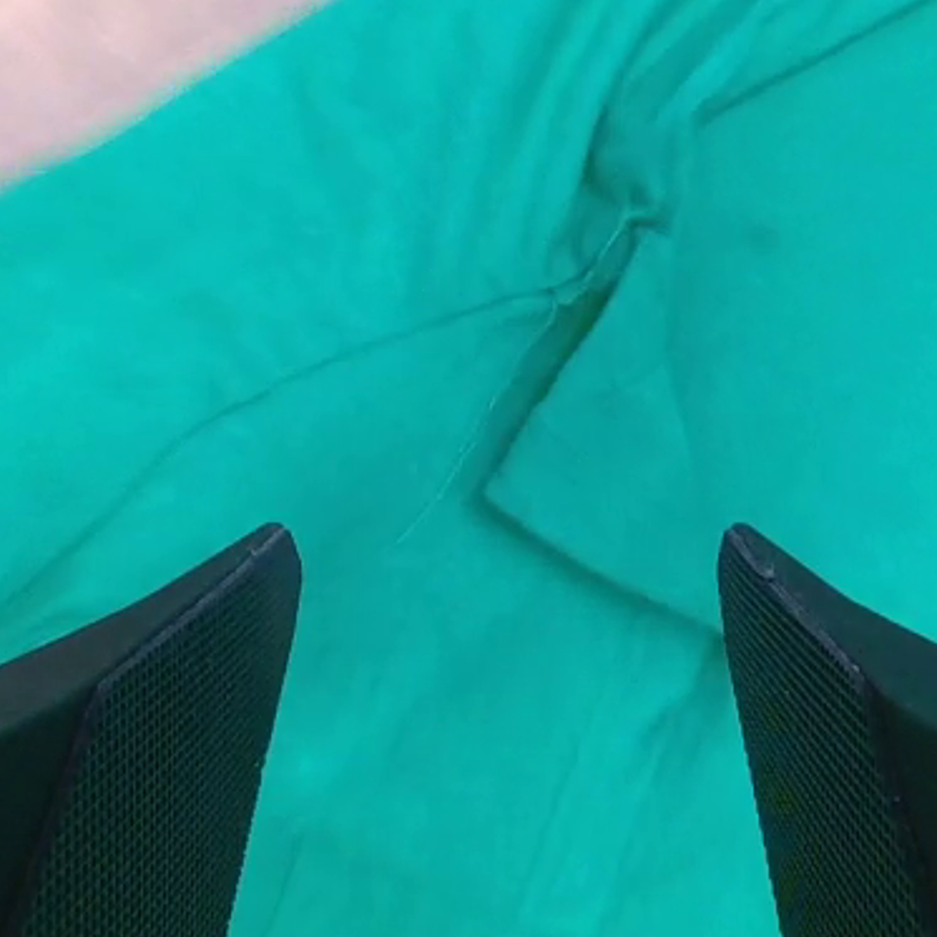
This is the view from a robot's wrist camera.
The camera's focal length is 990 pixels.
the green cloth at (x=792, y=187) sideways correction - 71 mm to the right.
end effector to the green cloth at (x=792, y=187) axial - 130 mm.
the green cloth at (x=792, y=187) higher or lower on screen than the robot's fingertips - Higher.
